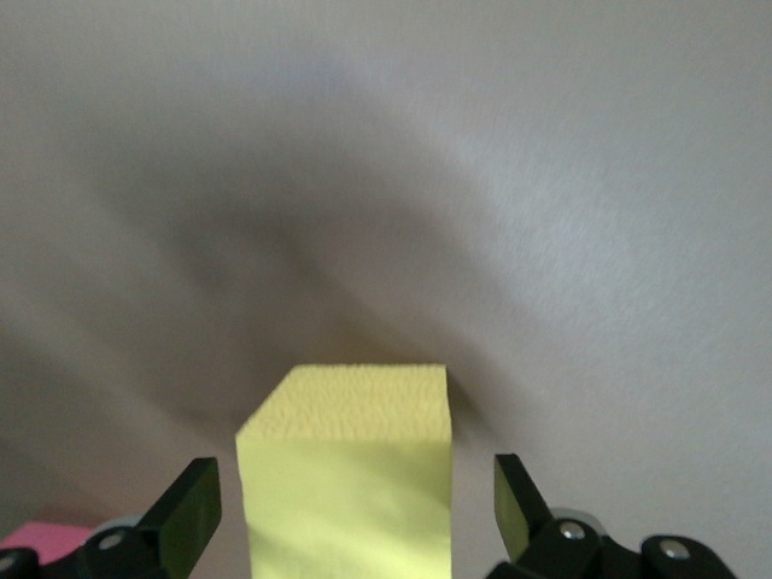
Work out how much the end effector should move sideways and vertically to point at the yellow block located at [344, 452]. left by 1 millimetre, then up by 23 millimetres
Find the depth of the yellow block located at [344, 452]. 121 millimetres
